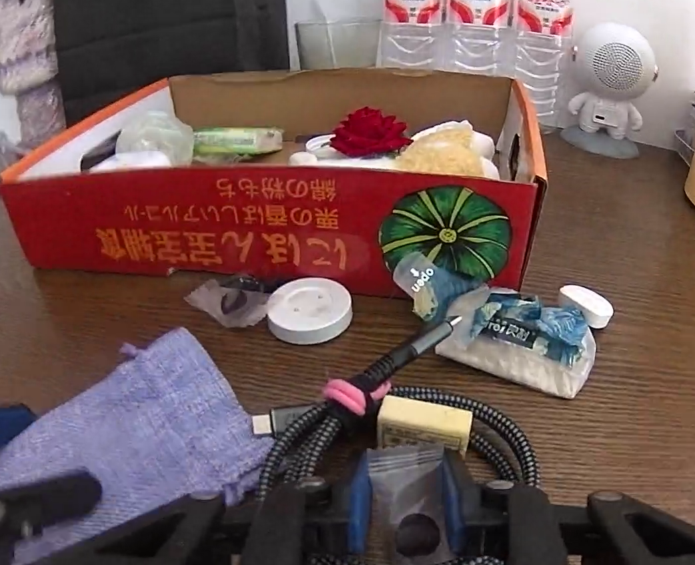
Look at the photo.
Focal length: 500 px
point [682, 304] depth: 23.6 cm
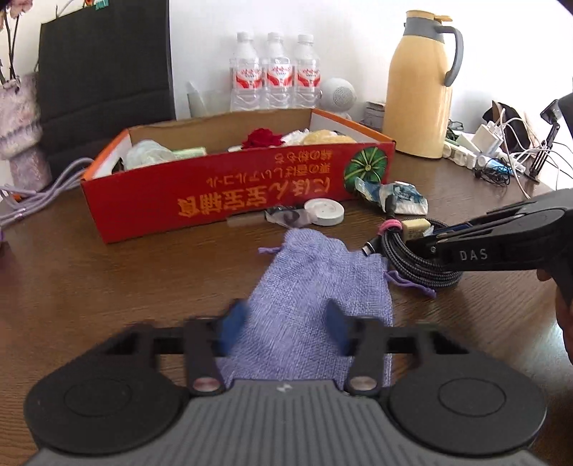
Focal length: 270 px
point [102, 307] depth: 16.3 cm
